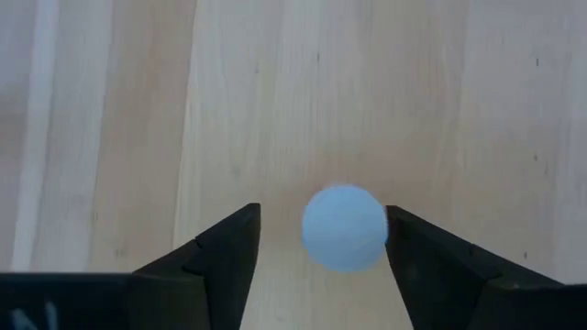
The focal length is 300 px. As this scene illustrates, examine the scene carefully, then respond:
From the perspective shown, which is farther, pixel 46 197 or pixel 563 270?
pixel 46 197

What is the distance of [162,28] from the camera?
0.531ft

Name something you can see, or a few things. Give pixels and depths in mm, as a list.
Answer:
- small bottle (344, 228): 88 mm

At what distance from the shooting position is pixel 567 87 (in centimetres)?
14.1

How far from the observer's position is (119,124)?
0.163 meters

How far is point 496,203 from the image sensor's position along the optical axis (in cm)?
14.3

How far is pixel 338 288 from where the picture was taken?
0.150 meters

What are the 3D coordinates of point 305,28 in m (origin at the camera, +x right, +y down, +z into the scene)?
(0.005, -0.072, 0.154)

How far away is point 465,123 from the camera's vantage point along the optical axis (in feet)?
0.477

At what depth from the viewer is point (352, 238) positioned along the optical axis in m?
0.088

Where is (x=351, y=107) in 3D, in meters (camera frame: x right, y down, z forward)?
(0.028, -0.031, 0.151)

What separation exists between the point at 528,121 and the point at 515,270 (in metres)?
0.115

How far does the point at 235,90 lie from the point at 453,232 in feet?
0.434

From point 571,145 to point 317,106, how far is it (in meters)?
0.123

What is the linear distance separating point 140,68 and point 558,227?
0.749 ft

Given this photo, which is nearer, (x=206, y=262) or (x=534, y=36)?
(x=206, y=262)

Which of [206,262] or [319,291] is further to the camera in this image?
[319,291]

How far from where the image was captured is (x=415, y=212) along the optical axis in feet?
0.483
